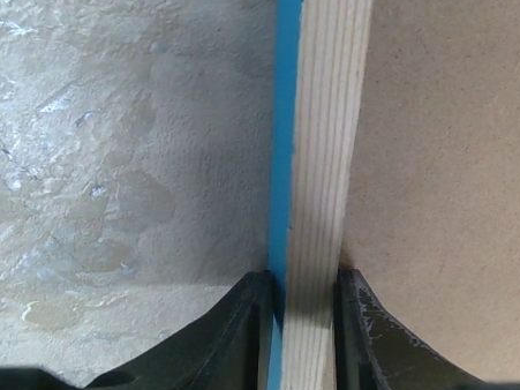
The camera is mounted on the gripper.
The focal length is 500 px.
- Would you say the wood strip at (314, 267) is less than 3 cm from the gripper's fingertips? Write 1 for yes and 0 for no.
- 1
